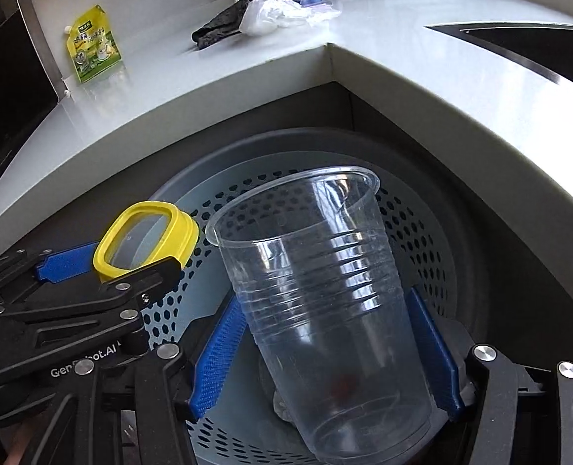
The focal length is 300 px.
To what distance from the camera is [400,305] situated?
97 mm

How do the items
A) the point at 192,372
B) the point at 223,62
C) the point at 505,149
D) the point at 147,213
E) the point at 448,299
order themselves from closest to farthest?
the point at 192,372, the point at 505,149, the point at 448,299, the point at 147,213, the point at 223,62

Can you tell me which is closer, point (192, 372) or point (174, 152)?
point (192, 372)

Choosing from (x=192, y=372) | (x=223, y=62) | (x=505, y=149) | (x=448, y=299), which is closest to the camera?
(x=192, y=372)

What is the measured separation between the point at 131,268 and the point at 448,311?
23.7cm

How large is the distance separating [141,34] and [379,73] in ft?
2.327

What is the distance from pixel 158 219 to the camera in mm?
252

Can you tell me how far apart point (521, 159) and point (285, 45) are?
0.715 feet

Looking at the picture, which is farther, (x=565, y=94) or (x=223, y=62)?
(x=223, y=62)

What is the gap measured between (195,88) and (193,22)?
23.06 inches

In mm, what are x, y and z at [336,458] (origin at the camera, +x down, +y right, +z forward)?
(83, 15, 87)

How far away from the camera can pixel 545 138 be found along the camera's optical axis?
0.292ft

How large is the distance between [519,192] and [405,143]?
11.2 centimetres

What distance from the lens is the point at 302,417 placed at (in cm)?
9.5

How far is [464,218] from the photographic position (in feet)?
0.492

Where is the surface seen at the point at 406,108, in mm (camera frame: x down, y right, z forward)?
(-73, 68, 156)

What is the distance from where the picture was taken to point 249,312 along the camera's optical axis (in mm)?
102

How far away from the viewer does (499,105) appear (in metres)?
0.110

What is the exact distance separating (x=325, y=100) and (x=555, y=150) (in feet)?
0.670

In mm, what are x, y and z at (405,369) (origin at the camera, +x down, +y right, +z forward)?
(48, 40, 91)

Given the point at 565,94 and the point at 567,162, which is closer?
the point at 567,162

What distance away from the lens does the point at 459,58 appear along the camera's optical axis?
0.152m

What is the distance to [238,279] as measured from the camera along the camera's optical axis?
10.3 centimetres
